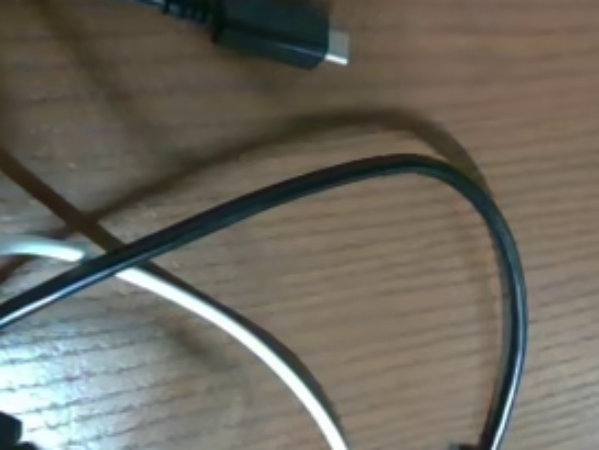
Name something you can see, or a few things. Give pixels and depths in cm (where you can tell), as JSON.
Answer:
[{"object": "black cable", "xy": [413, 165]}, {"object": "white cable", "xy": [290, 380]}, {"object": "small plug", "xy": [275, 23], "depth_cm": 13.2}]

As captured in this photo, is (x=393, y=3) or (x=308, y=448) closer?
(x=393, y=3)

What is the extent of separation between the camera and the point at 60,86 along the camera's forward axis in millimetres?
124

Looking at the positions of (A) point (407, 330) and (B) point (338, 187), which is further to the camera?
(A) point (407, 330)

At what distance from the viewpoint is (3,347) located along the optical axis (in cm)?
13.4

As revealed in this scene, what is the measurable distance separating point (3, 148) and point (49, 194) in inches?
0.47

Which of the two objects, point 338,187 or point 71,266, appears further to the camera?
point 338,187

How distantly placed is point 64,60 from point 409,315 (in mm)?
104

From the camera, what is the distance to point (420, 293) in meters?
0.18

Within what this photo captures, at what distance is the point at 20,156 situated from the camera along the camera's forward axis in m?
0.12

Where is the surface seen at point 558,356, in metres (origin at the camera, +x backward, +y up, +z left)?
(-0.214, -0.039, -0.075)

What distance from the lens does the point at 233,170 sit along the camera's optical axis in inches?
5.72

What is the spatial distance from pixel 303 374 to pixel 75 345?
5.6 cm

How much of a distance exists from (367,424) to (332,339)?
0.100ft

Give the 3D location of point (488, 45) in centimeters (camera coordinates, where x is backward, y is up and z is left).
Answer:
(-16.6, 4.1, -4.3)

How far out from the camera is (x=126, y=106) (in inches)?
5.15

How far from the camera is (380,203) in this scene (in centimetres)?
16.6

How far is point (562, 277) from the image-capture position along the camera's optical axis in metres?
0.20
